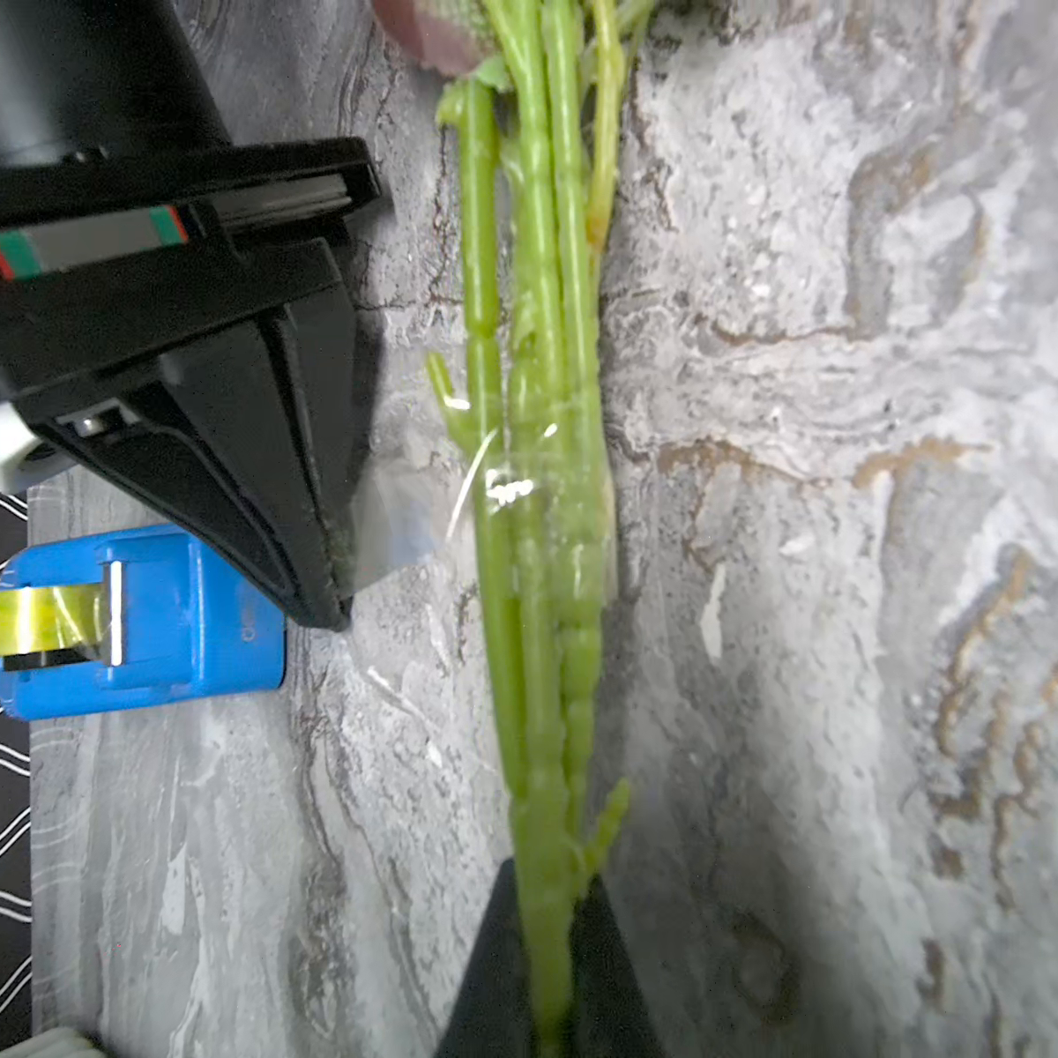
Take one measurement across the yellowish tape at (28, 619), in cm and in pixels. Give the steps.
Real span ≈ 1.7 cm
Edge pixels: (31, 588), (37, 652)
Apparent span = √((37 - 31)² + (652 - 588)²) = 64 px
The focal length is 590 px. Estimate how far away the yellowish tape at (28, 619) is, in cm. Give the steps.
Depth = focal length · real span / apparent span = 590 · 1.7 / 64 = 15.7 cm
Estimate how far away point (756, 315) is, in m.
0.092
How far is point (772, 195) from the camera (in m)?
0.090
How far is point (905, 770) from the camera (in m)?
0.080
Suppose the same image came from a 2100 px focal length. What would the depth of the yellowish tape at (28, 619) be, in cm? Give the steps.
Depth = focal length · real span / apparent span = 2100 · 1.7 / 64 = 55.8 cm
